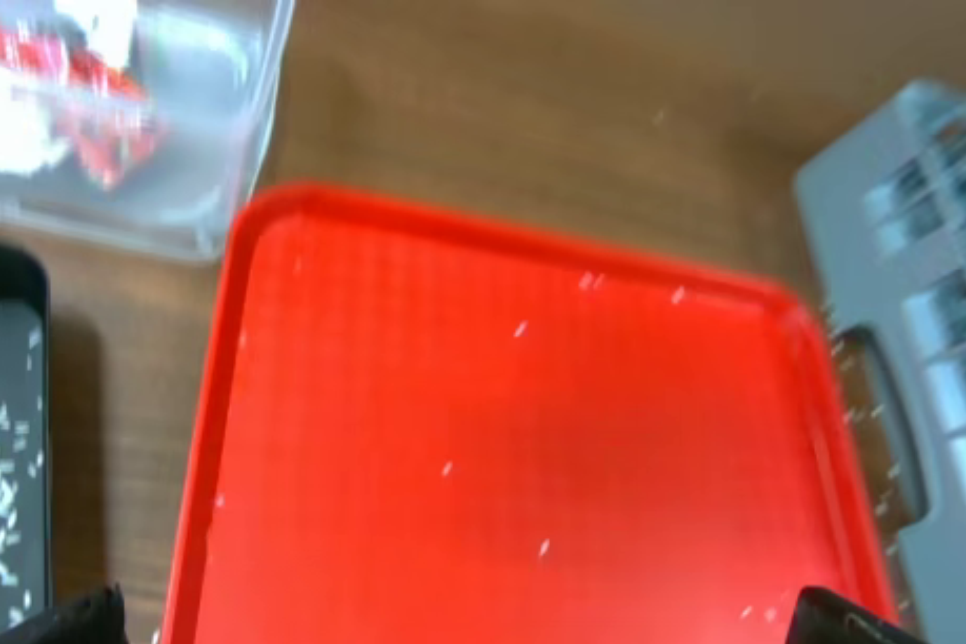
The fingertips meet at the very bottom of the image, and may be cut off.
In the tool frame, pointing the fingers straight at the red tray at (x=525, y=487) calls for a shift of 3cm right and 15cm down.
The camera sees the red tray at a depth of 38cm.
